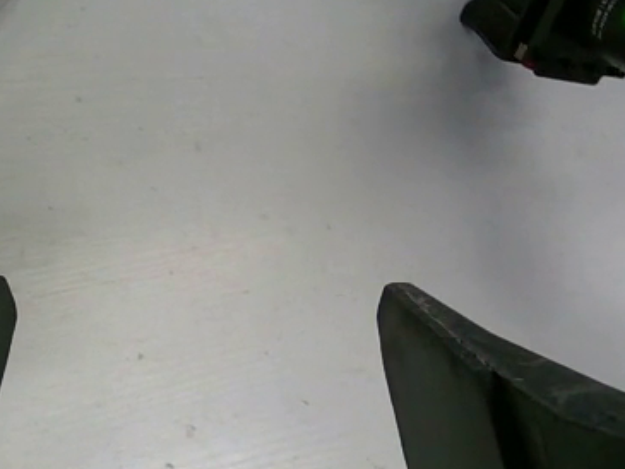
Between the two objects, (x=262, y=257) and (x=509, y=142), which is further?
(x=509, y=142)

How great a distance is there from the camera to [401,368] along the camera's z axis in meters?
0.136

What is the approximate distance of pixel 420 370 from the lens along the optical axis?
0.124 metres

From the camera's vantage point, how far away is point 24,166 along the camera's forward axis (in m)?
0.321

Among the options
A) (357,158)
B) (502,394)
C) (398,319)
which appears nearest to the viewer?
(502,394)

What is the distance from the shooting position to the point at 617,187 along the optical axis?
1.698 feet

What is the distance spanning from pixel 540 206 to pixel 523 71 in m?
0.099

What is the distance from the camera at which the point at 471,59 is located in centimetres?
47.7

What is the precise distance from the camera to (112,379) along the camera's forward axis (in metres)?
0.322

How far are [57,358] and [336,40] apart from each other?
25.6 cm

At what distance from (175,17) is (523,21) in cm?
20.1

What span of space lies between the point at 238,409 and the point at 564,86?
13.32 inches

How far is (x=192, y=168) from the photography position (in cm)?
36.4

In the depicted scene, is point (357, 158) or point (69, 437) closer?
point (69, 437)

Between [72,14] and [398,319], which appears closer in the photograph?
[398,319]

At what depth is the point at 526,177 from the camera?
0.478 m

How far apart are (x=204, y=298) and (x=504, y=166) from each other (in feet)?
0.762

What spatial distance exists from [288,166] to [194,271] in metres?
0.086

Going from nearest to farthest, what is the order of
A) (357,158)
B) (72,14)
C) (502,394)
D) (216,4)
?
(502,394) < (72,14) < (216,4) < (357,158)

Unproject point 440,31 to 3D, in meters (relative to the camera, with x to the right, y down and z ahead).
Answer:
(0.086, -0.138, 0.470)

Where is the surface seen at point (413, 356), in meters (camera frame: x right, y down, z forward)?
(0.018, 0.022, 0.128)

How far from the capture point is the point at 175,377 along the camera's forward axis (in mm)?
337

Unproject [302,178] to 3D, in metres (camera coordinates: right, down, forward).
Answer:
(-0.007, -0.032, 0.395)
